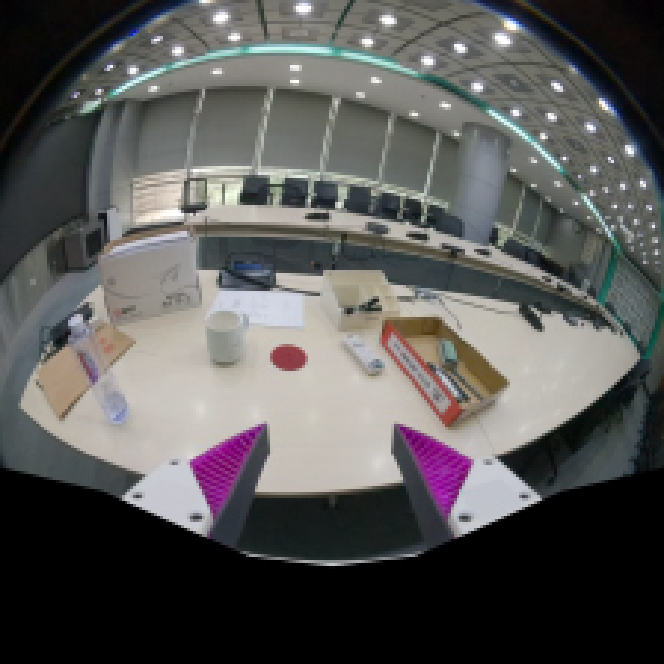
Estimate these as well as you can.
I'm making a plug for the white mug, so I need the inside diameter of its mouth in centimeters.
7.4

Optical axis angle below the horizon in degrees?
34

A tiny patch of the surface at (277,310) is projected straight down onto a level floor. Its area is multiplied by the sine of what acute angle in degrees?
90

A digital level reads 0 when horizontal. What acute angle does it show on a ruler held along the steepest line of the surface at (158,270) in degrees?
89

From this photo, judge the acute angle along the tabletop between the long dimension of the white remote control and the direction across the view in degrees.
56

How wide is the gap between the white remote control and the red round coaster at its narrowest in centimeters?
10.6

